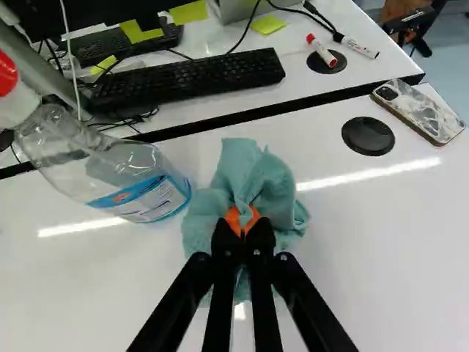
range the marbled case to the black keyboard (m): 0.46
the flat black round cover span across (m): 0.09
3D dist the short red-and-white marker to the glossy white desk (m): 0.44
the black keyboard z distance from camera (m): 0.39
